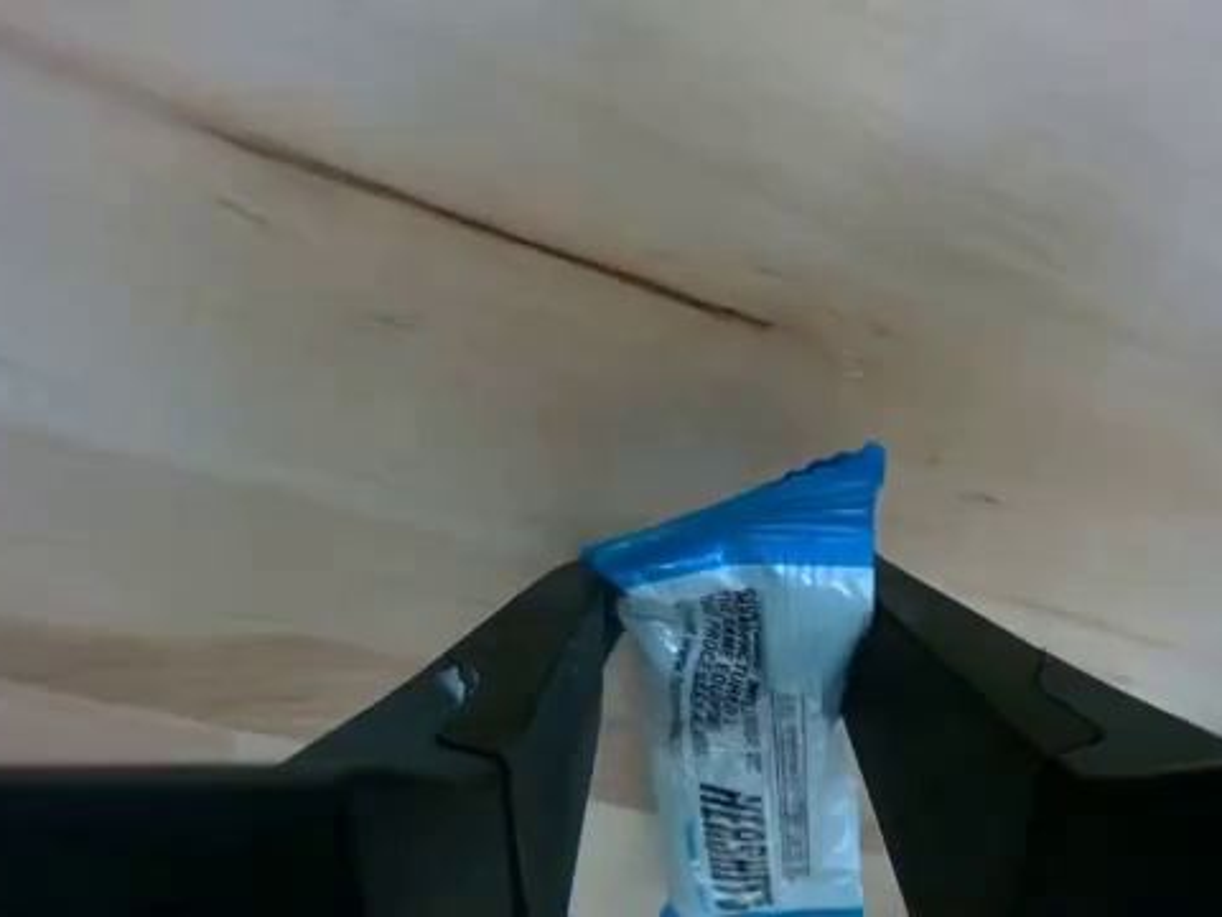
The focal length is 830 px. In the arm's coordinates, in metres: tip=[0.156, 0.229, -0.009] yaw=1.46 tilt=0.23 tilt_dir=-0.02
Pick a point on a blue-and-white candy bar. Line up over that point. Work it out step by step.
Blue-and-white candy bar: at (742, 694)
Going straight down, the gripper lands at: (734, 593)
Offset right in the image ≈ 0.000 m
Offset up in the image ≈ 0.002 m
Image right, in the arm's axes = (cos(yaw), sin(yaw)) = (cos(1.46), sin(1.46)) = (0.111, 0.994)
Image up, in the arm's axes = (-sin(yaw), cos(yaw)) = (-0.994, 0.111)
Move = offset right * image right + offset up * image up = 0.000 * (0.111, 0.994) + 0.002 * (-0.994, 0.111) = (-0.002, 0.000) m
Goal = tip + move = (0.156, 0.229) + (-0.002, 0.000) = (0.154, 0.229) m
Length of the move = sqrt((-0.002)^2 + 0.000^2) = 0.002 m
Lined up before the move (within 0.02 m)? 0.002 < 0.02, so yes
